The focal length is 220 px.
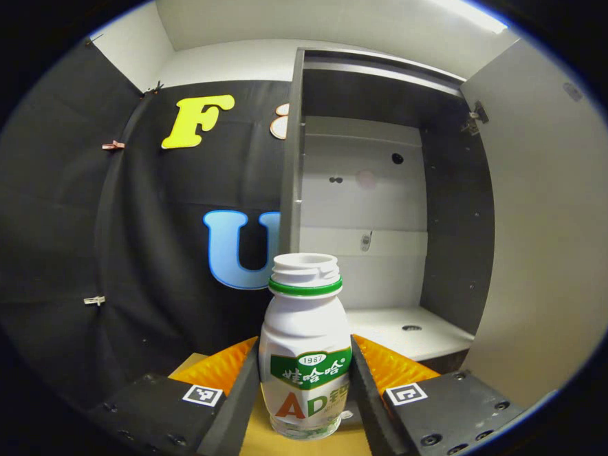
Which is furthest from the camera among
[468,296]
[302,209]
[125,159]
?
[125,159]

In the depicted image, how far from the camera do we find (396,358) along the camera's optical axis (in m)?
0.09

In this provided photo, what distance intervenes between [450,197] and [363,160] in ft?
0.88

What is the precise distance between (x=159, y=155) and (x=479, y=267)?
108.9 centimetres

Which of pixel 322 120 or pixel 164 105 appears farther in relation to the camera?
pixel 164 105

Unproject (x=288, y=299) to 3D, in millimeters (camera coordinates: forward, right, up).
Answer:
(105, -8, -41)

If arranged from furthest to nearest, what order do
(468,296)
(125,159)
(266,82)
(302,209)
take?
(266,82)
(125,159)
(302,209)
(468,296)

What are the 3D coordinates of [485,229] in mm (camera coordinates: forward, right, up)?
(313, 343, 0)

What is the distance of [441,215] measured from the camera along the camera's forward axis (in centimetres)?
48.6

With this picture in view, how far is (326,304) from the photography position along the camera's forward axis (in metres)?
0.11

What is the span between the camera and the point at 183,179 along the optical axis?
721 mm

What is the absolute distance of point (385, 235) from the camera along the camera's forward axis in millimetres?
565

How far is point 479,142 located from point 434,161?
211 millimetres

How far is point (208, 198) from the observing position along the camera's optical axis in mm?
730

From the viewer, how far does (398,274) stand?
56.2 cm

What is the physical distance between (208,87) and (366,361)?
46.63 inches

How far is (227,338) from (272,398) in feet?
2.48

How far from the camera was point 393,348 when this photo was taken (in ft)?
1.02

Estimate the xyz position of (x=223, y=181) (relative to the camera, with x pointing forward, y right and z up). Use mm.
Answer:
(742, -289, 190)

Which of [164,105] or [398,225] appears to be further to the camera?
[164,105]

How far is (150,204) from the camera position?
0.69m

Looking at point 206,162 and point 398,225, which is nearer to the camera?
point 398,225

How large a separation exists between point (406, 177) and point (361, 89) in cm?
31.8
